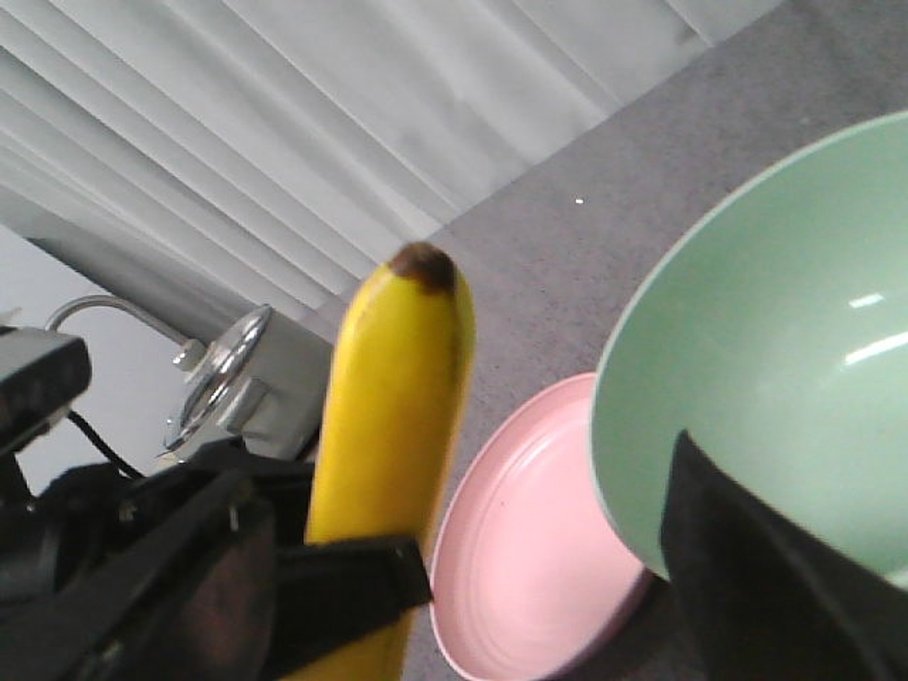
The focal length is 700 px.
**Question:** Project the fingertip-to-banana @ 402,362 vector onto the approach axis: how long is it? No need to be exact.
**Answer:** around 59 millimeters

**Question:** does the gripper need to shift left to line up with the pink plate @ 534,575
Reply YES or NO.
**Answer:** NO

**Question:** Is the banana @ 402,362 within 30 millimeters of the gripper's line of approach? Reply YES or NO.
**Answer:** YES

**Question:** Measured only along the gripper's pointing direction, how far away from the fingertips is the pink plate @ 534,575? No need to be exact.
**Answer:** around 247 millimeters

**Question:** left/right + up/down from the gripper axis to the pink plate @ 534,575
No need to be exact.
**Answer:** right by 46 millimeters, then down by 221 millimeters

